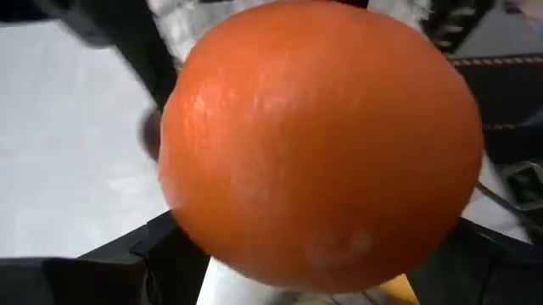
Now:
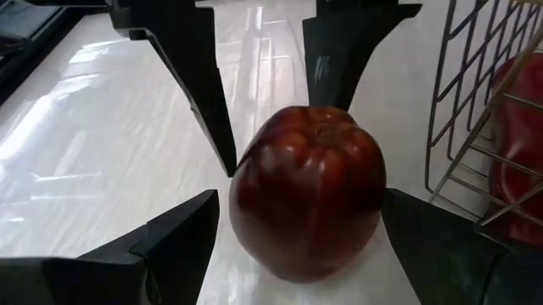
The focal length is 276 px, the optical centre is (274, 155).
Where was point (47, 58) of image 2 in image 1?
out of view
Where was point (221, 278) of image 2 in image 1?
[121, 170]
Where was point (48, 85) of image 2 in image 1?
out of view
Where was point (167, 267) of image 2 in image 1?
on the gripper
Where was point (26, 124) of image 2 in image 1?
out of view
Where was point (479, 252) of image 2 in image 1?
on the gripper
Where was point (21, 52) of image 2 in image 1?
out of view
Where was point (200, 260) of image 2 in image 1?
on the gripper
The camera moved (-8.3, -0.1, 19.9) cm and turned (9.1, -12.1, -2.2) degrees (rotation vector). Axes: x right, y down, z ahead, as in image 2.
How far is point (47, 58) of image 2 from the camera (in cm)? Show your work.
Match in image 1: out of view, so can't triangulate
Estimated depth ≈ 32.4 cm
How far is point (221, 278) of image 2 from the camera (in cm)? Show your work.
Match in image 1: (121, 170)
Lens distortion: small
Corrected for the turn = (121, 170) rotated by (-9.1, 12.1, 2.2) degrees = (187, 207)
Parallax in y = 207 - 278 = -71 px
Pixels from centre = 207 - 155 = 52 px
Depth = (focal length · move down - pixels from centre · move ahead) / parallax = (276 · (-0.1) - 52 · 19.9) / (-71) = (-27.6 - 1034.8) / (-71) = -1062.4 / (-71) = 15.0 cm
